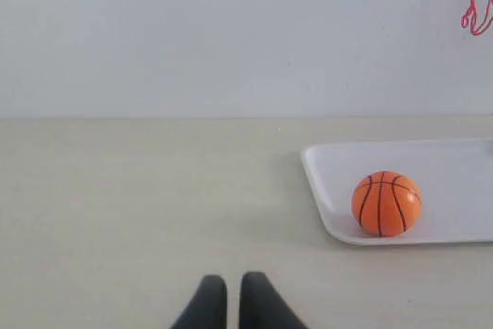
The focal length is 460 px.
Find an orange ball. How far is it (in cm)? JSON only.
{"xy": [385, 202], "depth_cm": 39.9}
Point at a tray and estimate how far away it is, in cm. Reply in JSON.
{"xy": [479, 187], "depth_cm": 50.5}
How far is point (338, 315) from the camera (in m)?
0.356
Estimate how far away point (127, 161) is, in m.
0.575
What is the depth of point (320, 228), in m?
0.450
